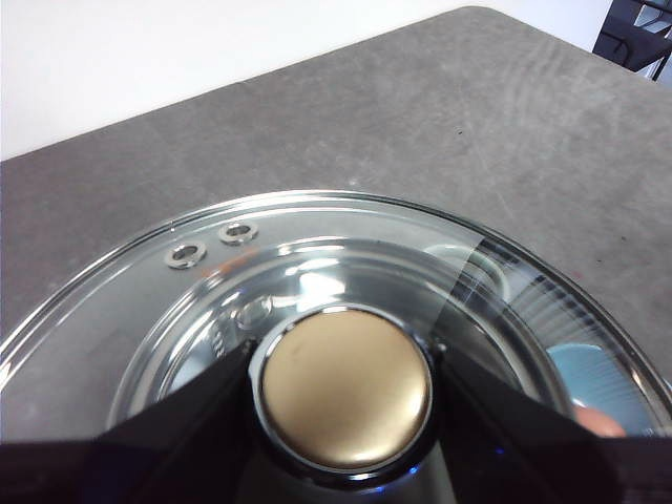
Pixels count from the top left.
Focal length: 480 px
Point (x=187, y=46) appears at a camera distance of 65 cm.
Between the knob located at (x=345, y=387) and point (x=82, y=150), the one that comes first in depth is the knob located at (x=345, y=387).
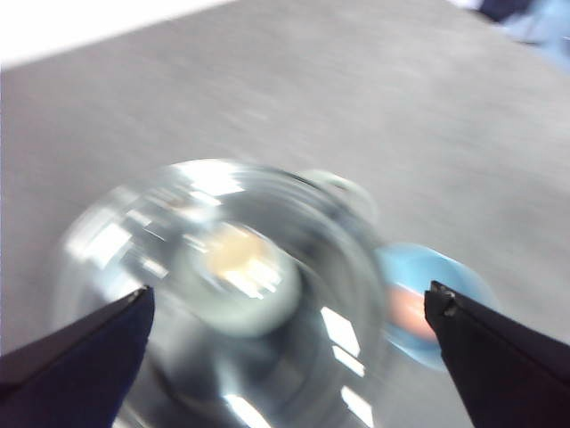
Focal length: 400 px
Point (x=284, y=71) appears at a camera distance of 65 cm.
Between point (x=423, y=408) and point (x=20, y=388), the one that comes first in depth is point (x=20, y=388).
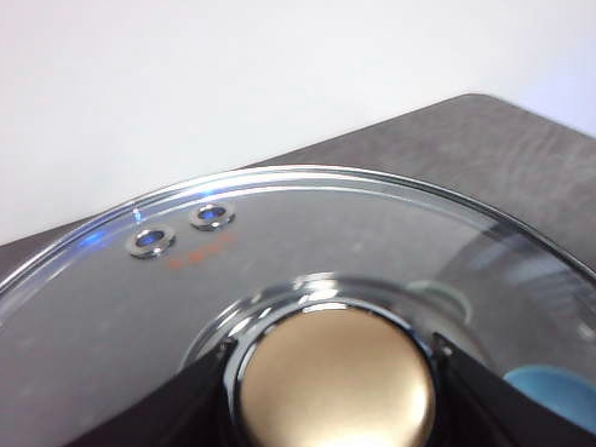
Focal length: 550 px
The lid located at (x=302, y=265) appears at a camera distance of 18 cm.
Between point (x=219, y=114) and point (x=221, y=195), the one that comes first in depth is point (x=221, y=195).
